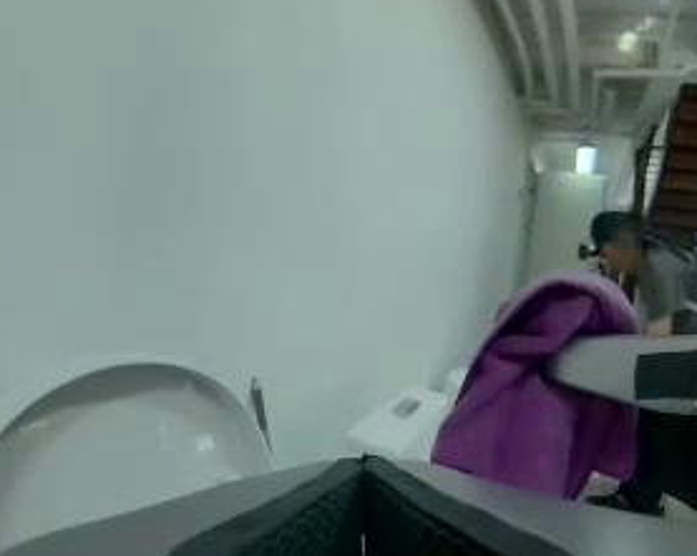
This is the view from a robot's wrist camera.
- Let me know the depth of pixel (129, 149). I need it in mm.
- 557 millimetres.
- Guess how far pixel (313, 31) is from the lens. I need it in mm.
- 867 millimetres.
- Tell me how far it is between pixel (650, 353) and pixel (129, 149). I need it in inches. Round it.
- 27 inches.
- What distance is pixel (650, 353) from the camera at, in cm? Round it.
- 14 centimetres.
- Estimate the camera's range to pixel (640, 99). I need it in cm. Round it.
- 290 centimetres.
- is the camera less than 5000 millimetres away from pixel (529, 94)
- Yes.
